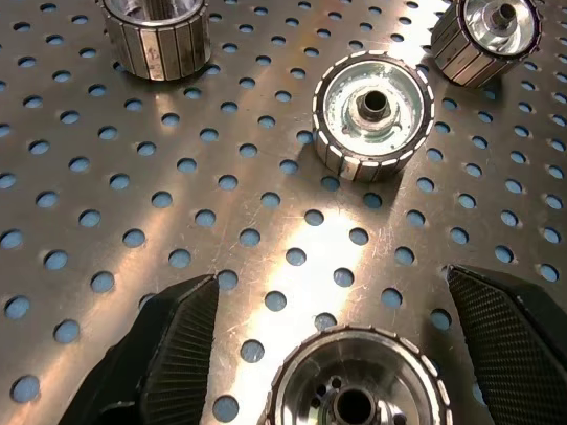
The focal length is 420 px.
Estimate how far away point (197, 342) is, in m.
0.088
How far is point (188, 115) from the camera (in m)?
0.148
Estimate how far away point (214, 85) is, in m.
0.157
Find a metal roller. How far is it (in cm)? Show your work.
Position in the image: (155, 13)
Endpoints: (107, 27), (207, 27)
Span in the image = 207 - 107 = 100 px
Physical span ~ 3.5 cm
Distance = focal length * physical span / span in the image = 420 * 3.5 / 100 = 14.7 cm
